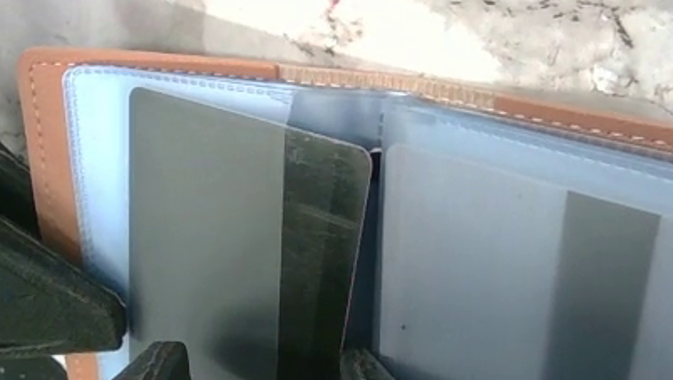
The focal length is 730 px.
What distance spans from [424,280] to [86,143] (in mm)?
79

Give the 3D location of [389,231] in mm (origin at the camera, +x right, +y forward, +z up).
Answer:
(9, 123, -7)

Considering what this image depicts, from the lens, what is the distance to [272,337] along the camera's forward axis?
14.4 cm

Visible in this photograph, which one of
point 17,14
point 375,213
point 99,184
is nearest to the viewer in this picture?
point 375,213

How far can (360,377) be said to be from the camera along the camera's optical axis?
0.118 meters

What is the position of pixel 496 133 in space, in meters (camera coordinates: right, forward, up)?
(0.023, 0.108, 0.008)

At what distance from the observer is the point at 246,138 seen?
135mm

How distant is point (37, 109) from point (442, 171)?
0.092 metres

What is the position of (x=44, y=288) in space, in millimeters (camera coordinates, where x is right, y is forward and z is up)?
(-62, 149, -21)

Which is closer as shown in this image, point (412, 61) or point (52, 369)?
point (412, 61)

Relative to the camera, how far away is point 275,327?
14.3 centimetres

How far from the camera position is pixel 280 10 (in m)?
0.148

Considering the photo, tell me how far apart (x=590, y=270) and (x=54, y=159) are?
0.370ft

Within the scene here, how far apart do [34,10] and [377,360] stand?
0.478 ft

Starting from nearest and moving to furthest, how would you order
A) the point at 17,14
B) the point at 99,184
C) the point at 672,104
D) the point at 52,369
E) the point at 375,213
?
the point at 672,104 → the point at 375,213 → the point at 99,184 → the point at 17,14 → the point at 52,369

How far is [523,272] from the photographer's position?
109 mm

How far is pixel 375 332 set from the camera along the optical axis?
13.0 centimetres

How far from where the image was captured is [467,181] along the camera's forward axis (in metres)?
0.111

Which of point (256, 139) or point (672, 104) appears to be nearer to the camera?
point (672, 104)

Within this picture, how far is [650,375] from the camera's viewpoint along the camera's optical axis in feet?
0.329

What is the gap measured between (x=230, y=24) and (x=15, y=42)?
0.093 m

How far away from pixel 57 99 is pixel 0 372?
180mm

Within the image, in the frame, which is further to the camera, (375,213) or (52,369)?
(52,369)
